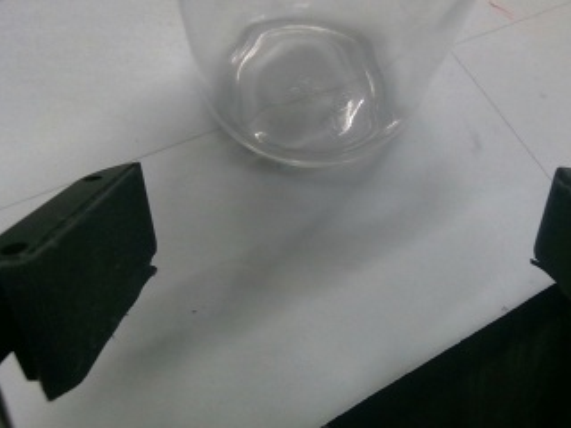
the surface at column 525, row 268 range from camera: 13 cm
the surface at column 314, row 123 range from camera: 15 cm
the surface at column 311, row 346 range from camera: 12 cm
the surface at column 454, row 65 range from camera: 17 cm
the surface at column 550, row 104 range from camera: 16 cm
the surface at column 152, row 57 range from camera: 16 cm
